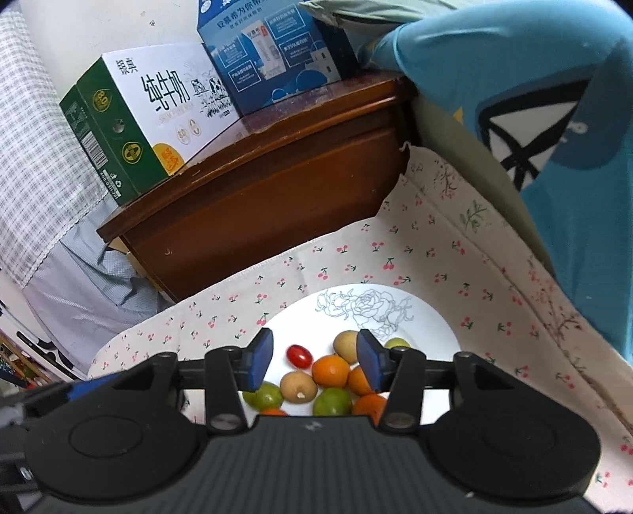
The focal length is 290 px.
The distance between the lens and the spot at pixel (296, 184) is 36.2 cm.
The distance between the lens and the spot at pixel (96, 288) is 53.2 cm.
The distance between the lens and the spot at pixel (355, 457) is 4.6 cm.
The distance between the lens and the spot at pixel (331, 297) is 29.3 cm.
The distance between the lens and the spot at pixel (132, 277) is 60.2 cm.
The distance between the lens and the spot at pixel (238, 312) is 34.9 cm.
